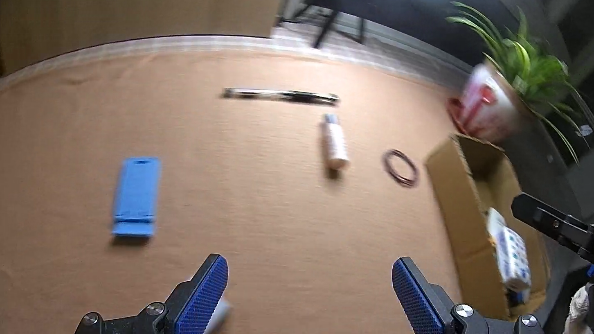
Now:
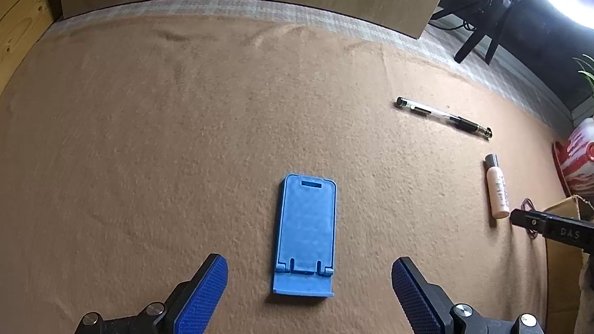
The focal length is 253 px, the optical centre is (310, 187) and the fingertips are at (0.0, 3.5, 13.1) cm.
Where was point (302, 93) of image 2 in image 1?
[149, 104]
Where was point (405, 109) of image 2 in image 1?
[231, 96]
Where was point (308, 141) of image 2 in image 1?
[146, 135]
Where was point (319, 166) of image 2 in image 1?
[151, 150]
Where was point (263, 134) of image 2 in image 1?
[118, 136]
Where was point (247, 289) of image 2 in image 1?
[102, 235]
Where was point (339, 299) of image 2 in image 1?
[159, 240]
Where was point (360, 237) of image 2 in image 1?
[176, 195]
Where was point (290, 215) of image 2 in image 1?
[127, 183]
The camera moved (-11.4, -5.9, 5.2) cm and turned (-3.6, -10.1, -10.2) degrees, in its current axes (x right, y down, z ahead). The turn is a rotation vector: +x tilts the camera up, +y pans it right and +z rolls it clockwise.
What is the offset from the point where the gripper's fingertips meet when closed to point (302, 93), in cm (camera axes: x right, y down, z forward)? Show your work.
Match in image 1: (149, 104)
Lens distortion: too large to triangulate
Depth by eye: about 20.1 cm
Right of the camera: about -0.7 cm
Down from the camera: about -7.9 cm
From the fingertips = (right, down, depth) - fingertips = (-0.7, -7.9, 20.1) - (0.0, 3.5, 13.1) = (-0.7, -11.4, 7.0) cm
Would the fingertips close on that exact spot? no
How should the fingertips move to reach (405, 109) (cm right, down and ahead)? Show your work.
Match in image 1: (231, 96)
Lens distortion: too large to triangulate
Depth by eye: about 22.8 cm
Right of the camera: about 9.3 cm
Down from the camera: about -7.7 cm
From the fingertips = (right, down, depth) - fingertips = (9.3, -7.7, 22.8) - (0.0, 3.5, 13.1) = (9.3, -11.2, 9.7) cm
Would the fingertips close on that exact spot? no
